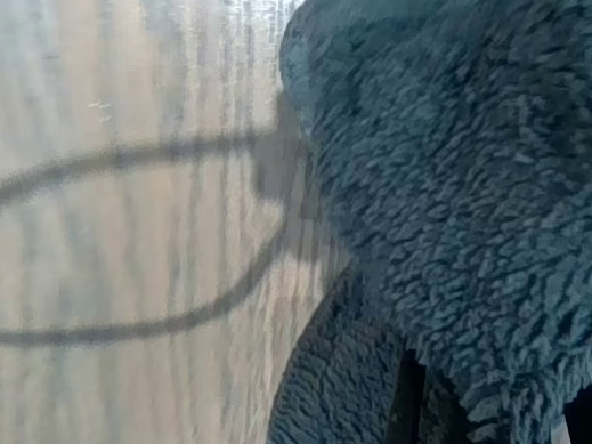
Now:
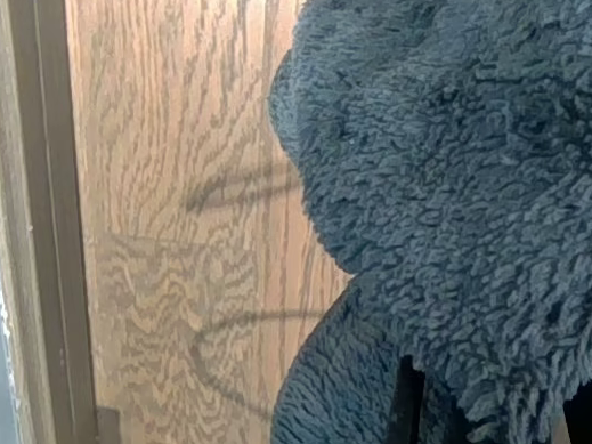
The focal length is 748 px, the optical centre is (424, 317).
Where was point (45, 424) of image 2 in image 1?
out of view
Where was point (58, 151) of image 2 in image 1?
out of view
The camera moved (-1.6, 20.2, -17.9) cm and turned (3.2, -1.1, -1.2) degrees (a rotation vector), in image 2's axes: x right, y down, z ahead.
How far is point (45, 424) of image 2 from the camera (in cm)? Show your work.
Match in image 1: out of view, so can't triangulate
Depth ≈ 49.2 cm
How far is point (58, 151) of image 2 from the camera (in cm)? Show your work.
Match in image 1: out of view, so can't triangulate
Depth ≈ 44.6 cm
